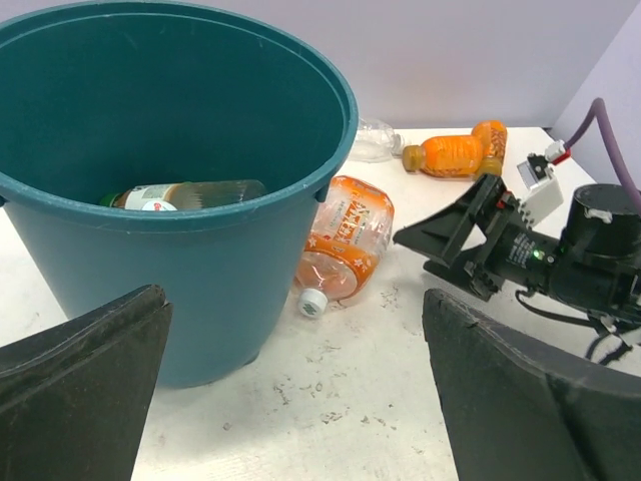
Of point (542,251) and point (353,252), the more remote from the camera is point (353,252).
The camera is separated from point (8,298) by 17 inches.
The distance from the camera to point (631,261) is 14 inches.
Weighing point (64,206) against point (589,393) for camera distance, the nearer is point (589,393).
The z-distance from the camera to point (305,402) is 17 inches.
